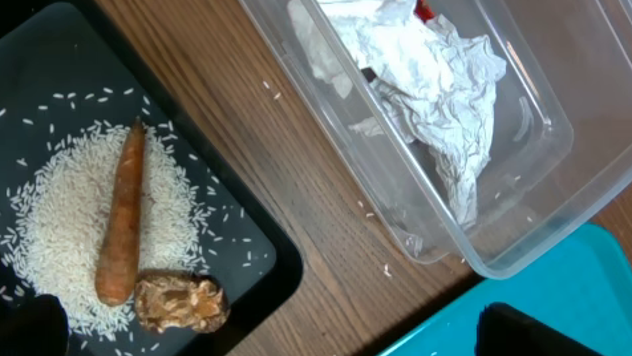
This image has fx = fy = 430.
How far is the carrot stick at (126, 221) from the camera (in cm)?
28.9
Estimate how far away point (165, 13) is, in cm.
31.6
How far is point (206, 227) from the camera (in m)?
0.32
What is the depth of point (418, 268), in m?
0.36
